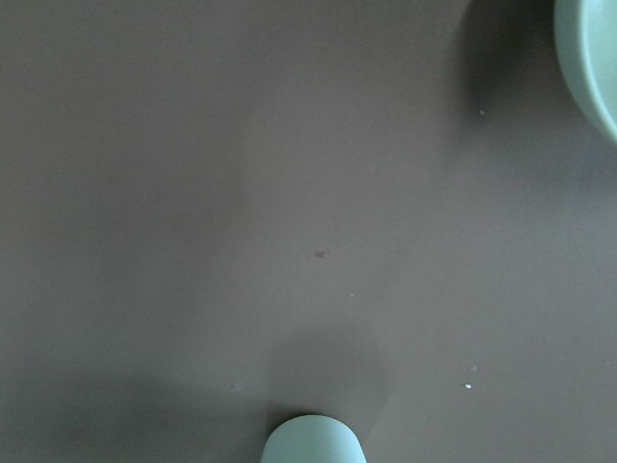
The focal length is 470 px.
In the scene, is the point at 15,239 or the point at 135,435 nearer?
the point at 15,239

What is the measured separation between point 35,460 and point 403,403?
223mm

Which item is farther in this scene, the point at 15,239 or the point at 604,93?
the point at 15,239

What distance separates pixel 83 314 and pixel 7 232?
5.5cm

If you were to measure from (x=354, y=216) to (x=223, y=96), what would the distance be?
0.08 m

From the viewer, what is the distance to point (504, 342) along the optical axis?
0.26 meters

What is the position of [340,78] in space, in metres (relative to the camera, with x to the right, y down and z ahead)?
(0.014, -0.067, 0.207)

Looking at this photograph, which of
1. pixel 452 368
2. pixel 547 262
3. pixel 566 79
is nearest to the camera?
pixel 566 79

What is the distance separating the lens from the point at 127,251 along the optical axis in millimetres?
234

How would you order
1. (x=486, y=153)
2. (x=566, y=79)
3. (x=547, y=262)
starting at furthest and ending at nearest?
(x=547, y=262) → (x=486, y=153) → (x=566, y=79)

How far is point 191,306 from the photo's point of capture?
0.808 feet

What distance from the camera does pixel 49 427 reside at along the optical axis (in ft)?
0.90

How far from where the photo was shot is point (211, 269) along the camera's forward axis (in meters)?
0.24

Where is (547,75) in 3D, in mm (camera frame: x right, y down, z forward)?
(106, -69, 208)

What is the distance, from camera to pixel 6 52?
201mm

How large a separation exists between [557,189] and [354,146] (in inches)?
3.98

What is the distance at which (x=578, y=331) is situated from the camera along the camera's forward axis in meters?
0.26

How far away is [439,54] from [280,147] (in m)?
0.08

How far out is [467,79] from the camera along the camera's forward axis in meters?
0.21

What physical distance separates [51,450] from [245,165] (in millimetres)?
211

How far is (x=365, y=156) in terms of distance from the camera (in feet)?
0.72

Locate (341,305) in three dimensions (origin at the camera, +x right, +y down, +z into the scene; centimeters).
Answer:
(1.7, 3.9, 24.8)

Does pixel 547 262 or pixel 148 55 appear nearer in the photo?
pixel 148 55
